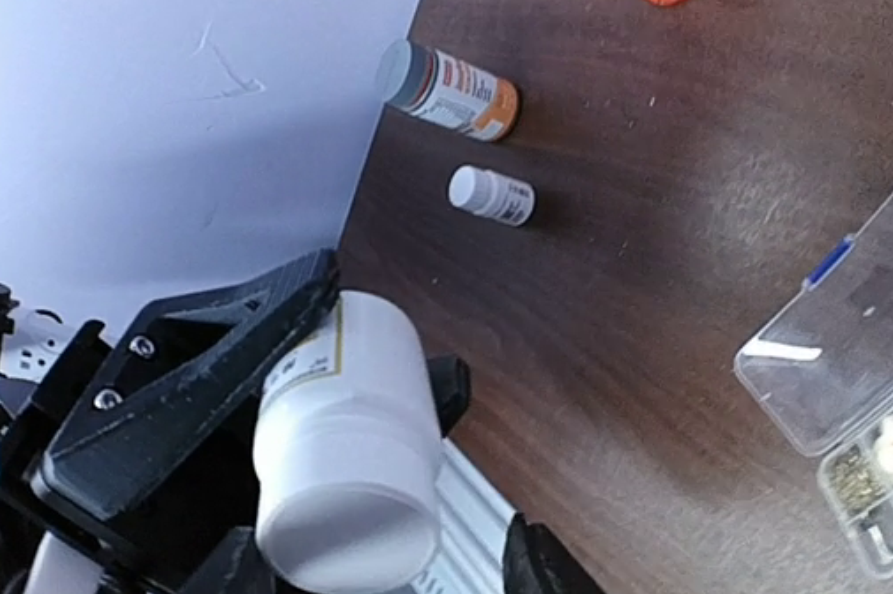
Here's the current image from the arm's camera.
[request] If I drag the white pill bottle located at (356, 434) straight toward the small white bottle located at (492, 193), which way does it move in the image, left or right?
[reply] Right.
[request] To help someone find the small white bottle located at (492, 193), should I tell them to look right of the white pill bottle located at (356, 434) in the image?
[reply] Yes.
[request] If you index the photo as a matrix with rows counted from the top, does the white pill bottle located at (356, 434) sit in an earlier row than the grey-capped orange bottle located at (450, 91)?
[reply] No.
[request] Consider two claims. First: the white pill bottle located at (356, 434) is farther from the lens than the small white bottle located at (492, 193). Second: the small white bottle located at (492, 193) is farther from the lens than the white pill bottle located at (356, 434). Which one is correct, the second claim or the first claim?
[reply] The second claim.
